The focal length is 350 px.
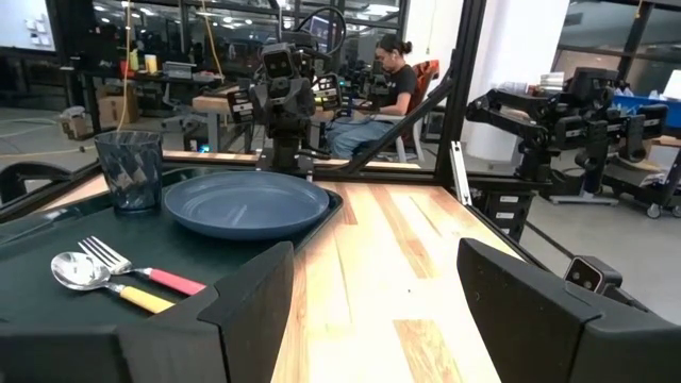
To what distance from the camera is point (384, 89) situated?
2337 millimetres

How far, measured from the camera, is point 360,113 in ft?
8.212

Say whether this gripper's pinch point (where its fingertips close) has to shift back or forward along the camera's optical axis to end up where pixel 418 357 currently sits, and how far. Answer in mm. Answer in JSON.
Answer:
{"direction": "forward", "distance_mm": 209}

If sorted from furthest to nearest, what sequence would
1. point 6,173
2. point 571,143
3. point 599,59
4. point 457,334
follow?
point 599,59 > point 571,143 > point 6,173 > point 457,334

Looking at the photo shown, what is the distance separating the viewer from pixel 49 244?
0.438 m

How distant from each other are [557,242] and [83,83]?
4844mm

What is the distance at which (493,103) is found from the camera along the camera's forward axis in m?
0.921

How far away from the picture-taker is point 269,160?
0.766m

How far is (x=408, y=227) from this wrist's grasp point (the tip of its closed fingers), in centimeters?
48.8

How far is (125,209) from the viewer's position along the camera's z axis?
1.760ft

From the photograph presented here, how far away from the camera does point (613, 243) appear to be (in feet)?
8.855

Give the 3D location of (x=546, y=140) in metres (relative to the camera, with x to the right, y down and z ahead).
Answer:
(0.483, -0.130, 0.815)

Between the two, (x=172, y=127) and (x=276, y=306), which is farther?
(x=172, y=127)

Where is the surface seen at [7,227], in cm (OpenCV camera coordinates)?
(-42.9, 4.0, 43.6)

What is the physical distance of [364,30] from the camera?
3914 mm

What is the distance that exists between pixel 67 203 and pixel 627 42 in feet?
16.798

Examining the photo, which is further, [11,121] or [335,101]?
[11,121]

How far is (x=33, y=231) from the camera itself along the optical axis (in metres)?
0.455

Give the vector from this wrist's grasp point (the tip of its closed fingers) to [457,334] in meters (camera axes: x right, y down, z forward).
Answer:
(0.106, 0.123, 0.242)

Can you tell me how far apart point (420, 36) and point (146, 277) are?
431.2 cm

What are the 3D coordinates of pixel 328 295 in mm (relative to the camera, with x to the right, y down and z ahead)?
(-17, 113, 393)

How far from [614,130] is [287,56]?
695mm

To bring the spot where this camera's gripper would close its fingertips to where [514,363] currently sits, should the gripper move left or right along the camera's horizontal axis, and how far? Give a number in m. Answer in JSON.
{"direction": "right", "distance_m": 0.029}

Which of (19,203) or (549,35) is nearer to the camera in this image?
(19,203)

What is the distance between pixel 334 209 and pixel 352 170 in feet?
0.826

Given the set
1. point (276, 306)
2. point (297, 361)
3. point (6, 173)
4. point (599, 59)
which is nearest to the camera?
point (276, 306)

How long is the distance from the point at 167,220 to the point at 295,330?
0.307 metres
